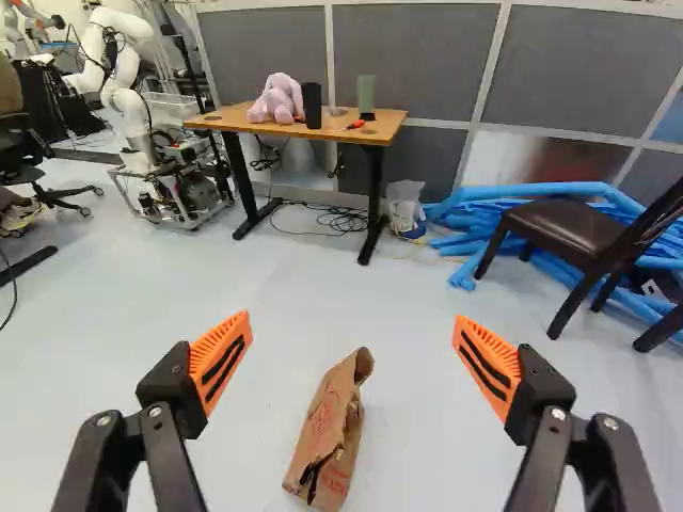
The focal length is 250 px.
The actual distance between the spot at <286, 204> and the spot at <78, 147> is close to 11.0 ft.
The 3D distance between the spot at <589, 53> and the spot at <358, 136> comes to 3.8 ft.
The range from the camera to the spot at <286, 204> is 6.8 ft.
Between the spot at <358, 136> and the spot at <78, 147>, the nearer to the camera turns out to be the spot at <358, 136>.
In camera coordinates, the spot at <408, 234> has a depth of 5.5 ft.
